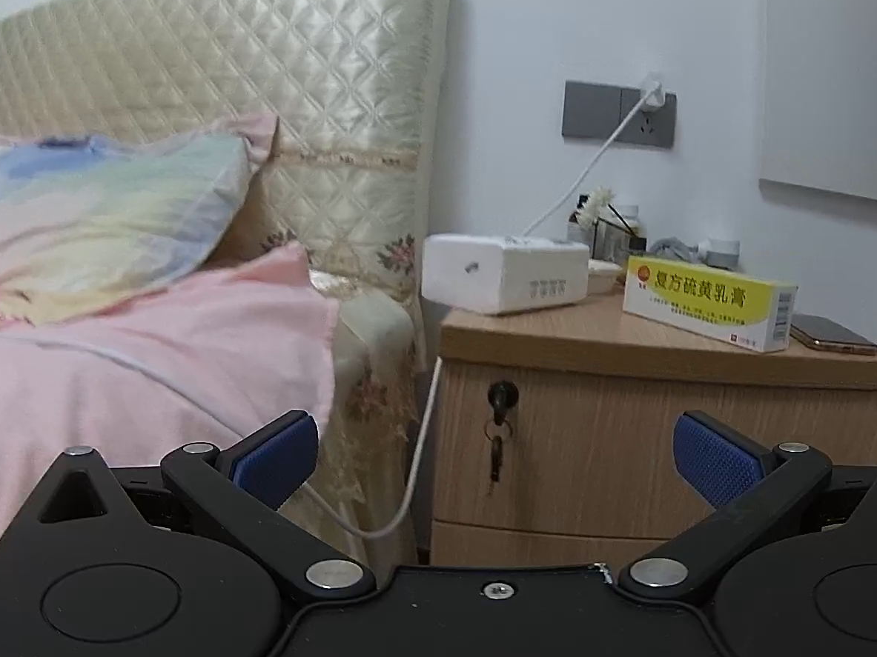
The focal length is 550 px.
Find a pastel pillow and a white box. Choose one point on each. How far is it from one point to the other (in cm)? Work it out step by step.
Pastel pillow: pixel (77, 220), depth ≈ 44.3 cm
White box: pixel (505, 272), depth ≈ 41.7 cm
Offset across the image ≈ 44.3 cm
Depth offset = 44.3 - 41.7 = 2.6 cm
Total distance = √(offset across the image² + depth offset²) = √(44.3² + 2.6²) = 44.4 cm
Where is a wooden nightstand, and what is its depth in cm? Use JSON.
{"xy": [641, 352], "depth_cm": 37.7}
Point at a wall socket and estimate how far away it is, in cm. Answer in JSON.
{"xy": [649, 108], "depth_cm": 77.3}
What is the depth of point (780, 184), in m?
0.776
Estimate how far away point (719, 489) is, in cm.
11.2
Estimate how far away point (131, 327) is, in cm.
31.0
